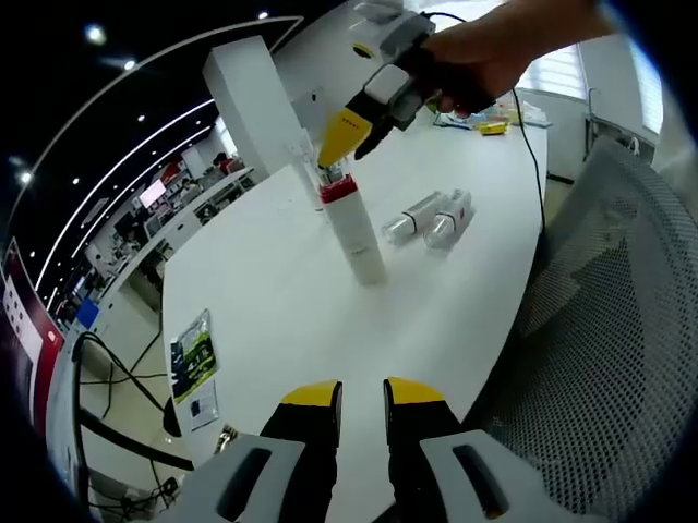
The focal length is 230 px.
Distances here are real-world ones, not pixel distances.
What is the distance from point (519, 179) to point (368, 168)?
414 mm

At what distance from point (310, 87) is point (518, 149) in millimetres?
3300

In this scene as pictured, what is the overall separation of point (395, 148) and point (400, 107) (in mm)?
641

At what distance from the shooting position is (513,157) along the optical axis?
1.427 feet

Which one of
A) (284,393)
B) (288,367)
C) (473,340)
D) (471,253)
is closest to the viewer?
(473,340)

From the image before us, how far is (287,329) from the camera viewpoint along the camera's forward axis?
10.67 inches

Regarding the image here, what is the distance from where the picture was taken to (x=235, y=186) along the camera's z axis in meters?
3.019

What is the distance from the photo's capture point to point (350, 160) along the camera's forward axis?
29.22 inches

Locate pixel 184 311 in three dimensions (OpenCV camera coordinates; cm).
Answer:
(-38.7, 7.7, 39.8)

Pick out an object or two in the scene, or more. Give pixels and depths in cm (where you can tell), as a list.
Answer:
- green leaflet (193,357): 28.3 cm
- tall white bottle (356,231): 23.4 cm
- mesh chair (611,327)
- black cable (534,161)

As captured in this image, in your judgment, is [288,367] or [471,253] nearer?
[288,367]

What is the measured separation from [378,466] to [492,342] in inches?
5.71

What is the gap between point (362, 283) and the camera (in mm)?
282

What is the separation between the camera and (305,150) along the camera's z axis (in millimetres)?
346

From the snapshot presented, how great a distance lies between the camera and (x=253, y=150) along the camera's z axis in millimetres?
2270

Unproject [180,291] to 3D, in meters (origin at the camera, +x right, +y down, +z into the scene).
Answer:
(-0.482, 0.041, 0.481)

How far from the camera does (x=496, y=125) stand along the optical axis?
57.7 centimetres

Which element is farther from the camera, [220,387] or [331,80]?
[331,80]
